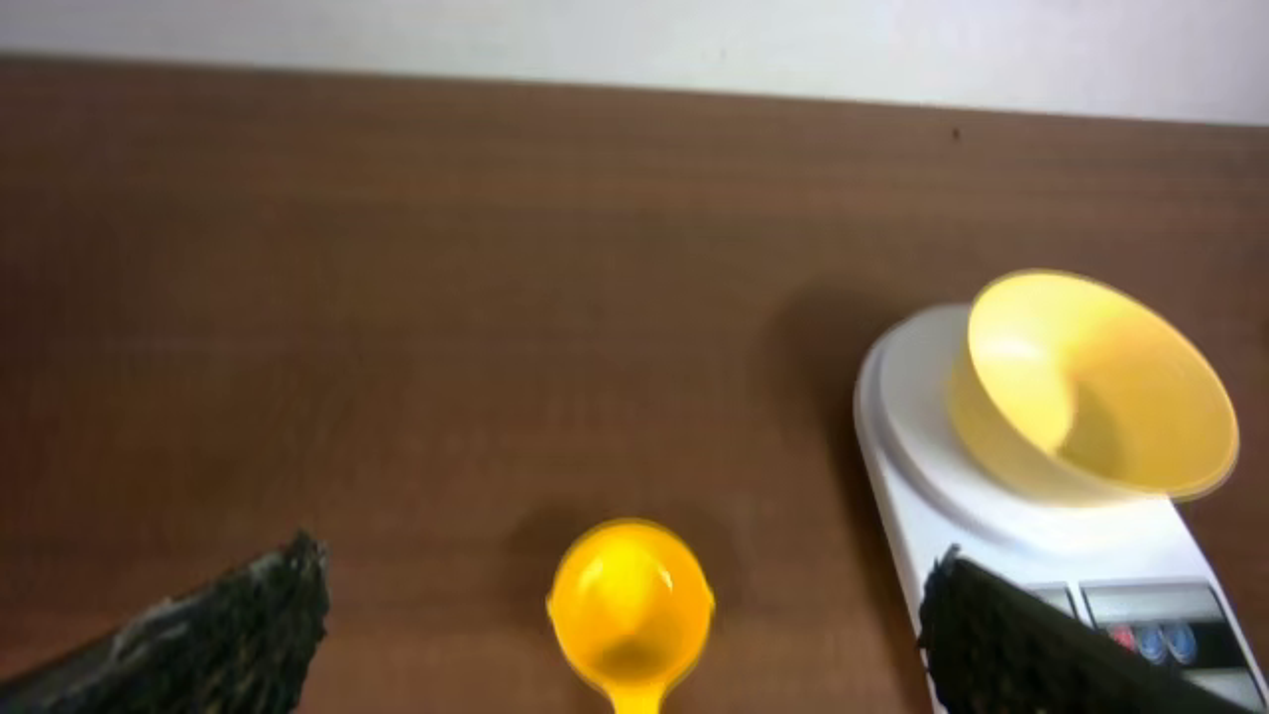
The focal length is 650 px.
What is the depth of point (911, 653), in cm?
29.4
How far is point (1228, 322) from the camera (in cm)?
44.6
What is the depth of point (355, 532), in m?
0.301
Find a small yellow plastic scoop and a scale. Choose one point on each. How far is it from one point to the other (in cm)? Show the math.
Small yellow plastic scoop: at (631, 597), depth ≈ 28.5 cm
Scale: at (1107, 562), depth ≈ 30.5 cm
Difference across the image ≈ 22.8 cm
Depth difference = 30.5 - 28.5 = 2.0 cm
Total distance = √(difference across the image² + depth difference²) = √(22.8² + 2.0²) = 22.9 cm
